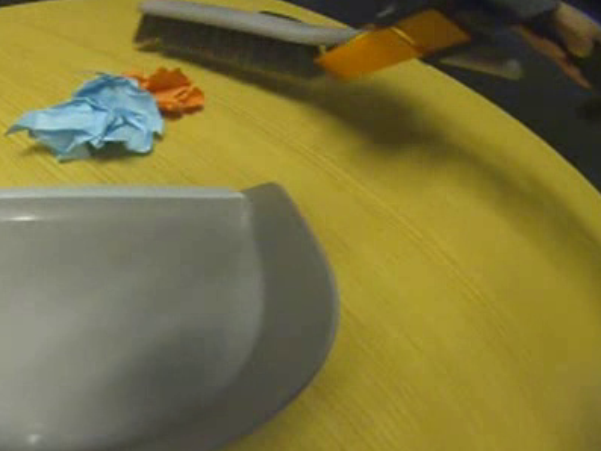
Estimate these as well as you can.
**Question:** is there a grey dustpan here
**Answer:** yes

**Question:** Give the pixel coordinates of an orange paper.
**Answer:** (176, 91)

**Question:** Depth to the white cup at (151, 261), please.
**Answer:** I can't find the white cup in this picture.

